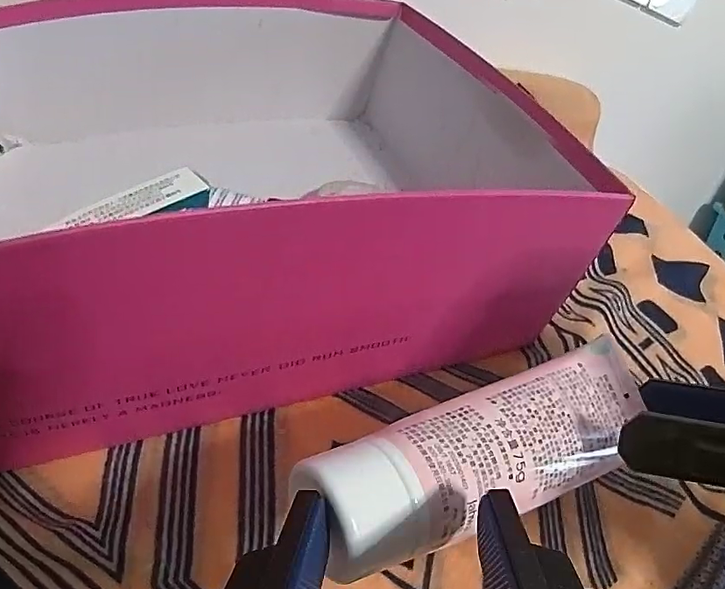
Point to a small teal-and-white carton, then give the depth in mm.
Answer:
(139,195), 192 mm

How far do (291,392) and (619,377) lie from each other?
128 millimetres

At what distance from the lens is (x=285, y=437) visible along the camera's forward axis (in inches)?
8.25

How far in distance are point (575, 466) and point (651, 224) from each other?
37.2 cm

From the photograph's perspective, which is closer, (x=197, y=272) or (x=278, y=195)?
(x=197, y=272)

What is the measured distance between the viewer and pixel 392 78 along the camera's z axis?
14.59 inches

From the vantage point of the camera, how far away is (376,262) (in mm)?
177

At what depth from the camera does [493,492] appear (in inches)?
4.33

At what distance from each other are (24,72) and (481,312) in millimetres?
304

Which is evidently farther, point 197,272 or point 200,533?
point 200,533

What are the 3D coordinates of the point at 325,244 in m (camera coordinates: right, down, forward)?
(-0.011, -0.015, 0.161)

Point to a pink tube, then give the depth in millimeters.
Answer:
(491, 444), 136 millimeters

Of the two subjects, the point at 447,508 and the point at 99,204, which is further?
the point at 99,204

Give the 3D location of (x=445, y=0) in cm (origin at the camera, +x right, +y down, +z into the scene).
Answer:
(6.4, -25.1, 40.4)

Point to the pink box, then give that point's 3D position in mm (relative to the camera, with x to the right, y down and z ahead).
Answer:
[229, 311], at (-41, 5, 163)

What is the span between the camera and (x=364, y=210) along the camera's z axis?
15.7 centimetres

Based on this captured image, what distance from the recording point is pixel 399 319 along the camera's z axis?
0.682ft

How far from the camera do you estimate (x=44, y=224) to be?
260 mm

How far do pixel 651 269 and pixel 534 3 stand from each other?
0.874 feet

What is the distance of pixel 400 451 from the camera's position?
0.415 ft
